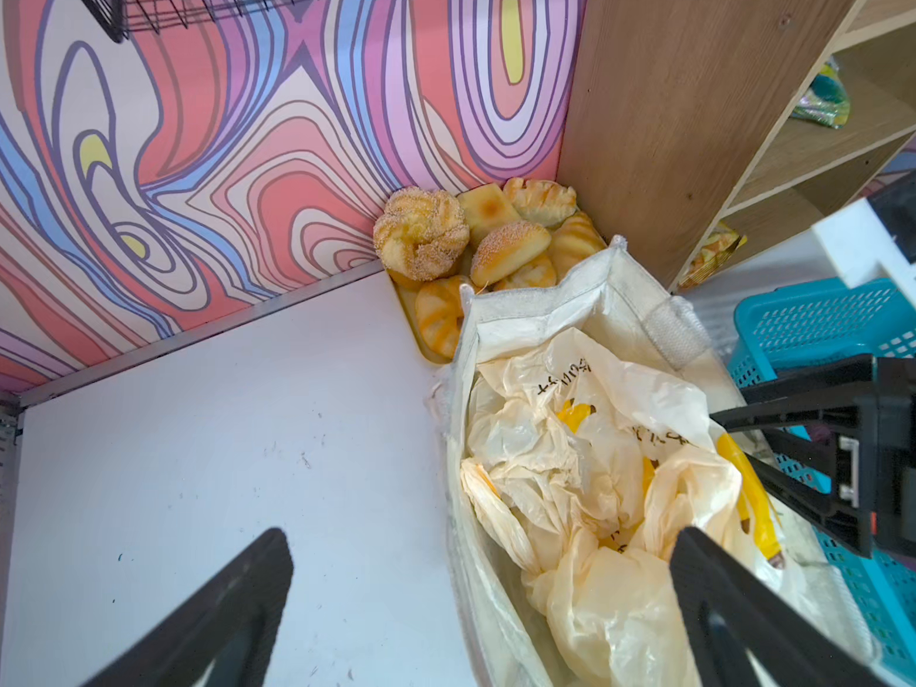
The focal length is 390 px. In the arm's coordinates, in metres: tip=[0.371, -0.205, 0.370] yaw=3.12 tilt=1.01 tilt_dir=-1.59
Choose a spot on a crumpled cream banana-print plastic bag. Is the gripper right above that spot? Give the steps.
Crumpled cream banana-print plastic bag: at (597, 470)
Going straight down, the gripper lands at: (479, 579)
Offset right in the picture ≈ 0.076 m
Offset up in the picture ≈ 0.052 m
Picture right, in the arm's axes = (cos(yaw), sin(yaw)) = (cos(3.12), sin(3.12)) = (-1.000, 0.022)
Picture up, in the arm's axes = (-sin(yaw), cos(yaw)) = (-0.022, -1.000)
Move = offset right · picture right + offset up · picture up = 0.076 · (-1.000, 0.022) + 0.052 · (-0.022, -1.000) = (-0.077, -0.050) m
Goal = tip + move = (0.371, -0.205) + (-0.077, -0.050) = (0.294, -0.255) m
Length of the move = √((-0.077)² + (-0.050)²) = 0.092 m
Lined up (within 0.02 m)? 0.092 ≥ 0.02, so no
